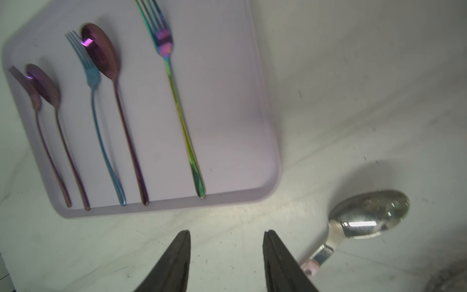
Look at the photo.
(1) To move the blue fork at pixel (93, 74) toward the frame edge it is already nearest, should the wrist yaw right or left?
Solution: right
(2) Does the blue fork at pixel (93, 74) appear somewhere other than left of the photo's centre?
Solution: no
